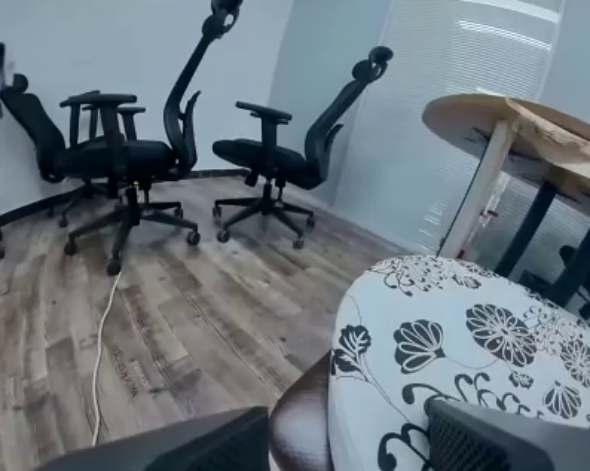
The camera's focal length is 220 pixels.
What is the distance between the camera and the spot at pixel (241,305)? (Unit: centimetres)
Maybe 75.1 centimetres.

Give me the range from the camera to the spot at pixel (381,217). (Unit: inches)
It's about 61.2 inches away.

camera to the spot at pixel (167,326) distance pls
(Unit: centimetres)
Looks like 62.8 centimetres.

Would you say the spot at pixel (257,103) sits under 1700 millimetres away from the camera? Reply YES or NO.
NO

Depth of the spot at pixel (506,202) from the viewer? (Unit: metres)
Close to 0.928 metres.

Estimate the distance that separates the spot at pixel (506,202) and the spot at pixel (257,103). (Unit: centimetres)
I get 222.4 centimetres.

